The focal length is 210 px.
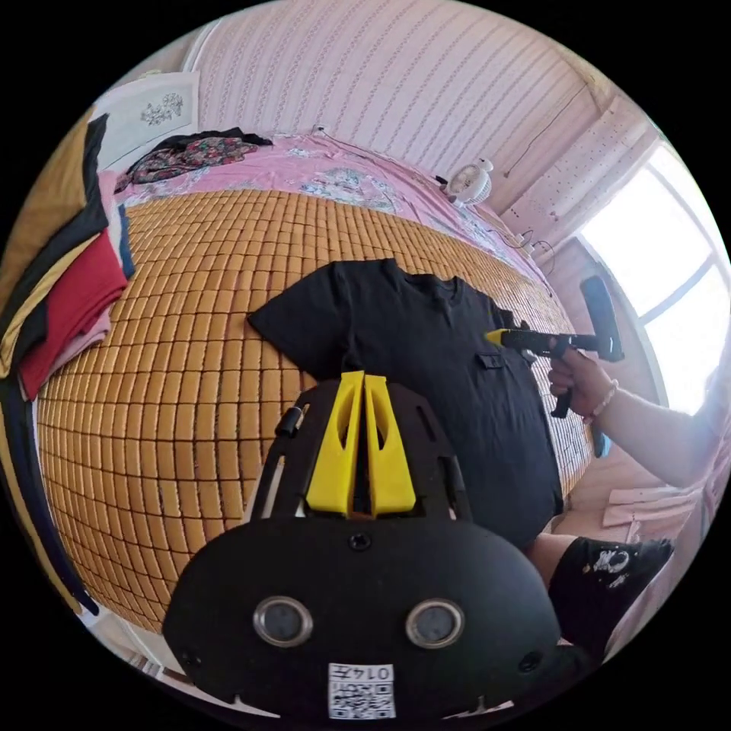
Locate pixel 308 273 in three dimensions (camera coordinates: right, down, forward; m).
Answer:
(-0.113, -0.190, 0.378)

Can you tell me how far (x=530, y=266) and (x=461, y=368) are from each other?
4.475ft

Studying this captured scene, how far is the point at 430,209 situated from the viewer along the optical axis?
2.581 ft

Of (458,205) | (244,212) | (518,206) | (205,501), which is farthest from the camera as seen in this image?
(518,206)

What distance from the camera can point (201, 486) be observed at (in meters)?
0.193

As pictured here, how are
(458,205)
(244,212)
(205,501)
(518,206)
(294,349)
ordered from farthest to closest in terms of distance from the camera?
(518,206) > (458,205) > (244,212) > (294,349) > (205,501)

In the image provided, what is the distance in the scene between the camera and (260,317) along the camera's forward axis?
0.305 m

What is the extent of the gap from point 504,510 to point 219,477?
0.491m

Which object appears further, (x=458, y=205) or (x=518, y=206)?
(x=518, y=206)

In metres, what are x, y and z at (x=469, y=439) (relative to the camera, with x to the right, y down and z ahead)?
(0.188, 0.122, 0.356)

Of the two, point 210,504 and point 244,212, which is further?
point 244,212

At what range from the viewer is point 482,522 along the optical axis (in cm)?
29.8

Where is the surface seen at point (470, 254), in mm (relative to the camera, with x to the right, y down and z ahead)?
(407, -467, 715)

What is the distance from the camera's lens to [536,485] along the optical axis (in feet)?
1.237

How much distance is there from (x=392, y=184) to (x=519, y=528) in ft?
4.411

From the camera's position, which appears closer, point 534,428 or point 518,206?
point 534,428

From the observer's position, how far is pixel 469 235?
2.721ft

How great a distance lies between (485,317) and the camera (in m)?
0.543

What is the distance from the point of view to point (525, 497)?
353 millimetres

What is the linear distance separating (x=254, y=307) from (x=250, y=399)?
0.504 ft

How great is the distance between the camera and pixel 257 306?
31.4 centimetres

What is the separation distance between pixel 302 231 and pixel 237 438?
458mm

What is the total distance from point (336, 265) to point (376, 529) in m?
0.438
